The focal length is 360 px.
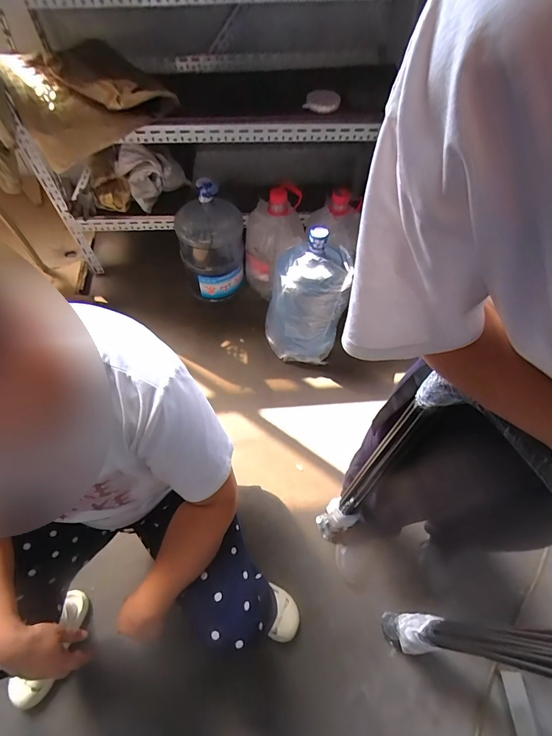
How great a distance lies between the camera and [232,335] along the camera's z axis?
1.512 m

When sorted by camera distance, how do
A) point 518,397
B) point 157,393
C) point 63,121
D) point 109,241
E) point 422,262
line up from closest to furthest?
point 422,262 → point 518,397 → point 157,393 → point 63,121 → point 109,241

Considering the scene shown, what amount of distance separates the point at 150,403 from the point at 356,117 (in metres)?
1.309

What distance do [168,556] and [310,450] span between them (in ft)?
2.424

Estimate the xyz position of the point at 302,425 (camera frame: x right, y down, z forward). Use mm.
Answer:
(93, 215, 1298)

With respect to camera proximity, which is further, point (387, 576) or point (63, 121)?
point (63, 121)

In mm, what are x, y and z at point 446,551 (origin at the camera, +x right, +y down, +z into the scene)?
(450, 489, 937)

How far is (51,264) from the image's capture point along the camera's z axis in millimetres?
1838

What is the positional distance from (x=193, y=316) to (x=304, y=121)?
821 millimetres

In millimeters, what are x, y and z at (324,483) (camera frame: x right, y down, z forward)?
(158, 384, 1167)

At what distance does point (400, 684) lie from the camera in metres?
0.865

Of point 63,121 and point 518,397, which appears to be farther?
point 63,121

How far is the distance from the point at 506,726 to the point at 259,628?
784mm

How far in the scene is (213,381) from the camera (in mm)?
1358

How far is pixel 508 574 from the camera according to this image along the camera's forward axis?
1.054 metres

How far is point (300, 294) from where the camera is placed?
1184 millimetres

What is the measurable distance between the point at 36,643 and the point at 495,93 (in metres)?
0.794

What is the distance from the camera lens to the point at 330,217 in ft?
4.670

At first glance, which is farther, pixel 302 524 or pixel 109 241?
pixel 109 241

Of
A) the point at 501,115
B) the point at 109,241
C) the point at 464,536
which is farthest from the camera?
the point at 109,241

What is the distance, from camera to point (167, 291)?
1750 mm

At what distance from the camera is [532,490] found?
2.109ft

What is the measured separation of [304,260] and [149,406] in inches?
32.95
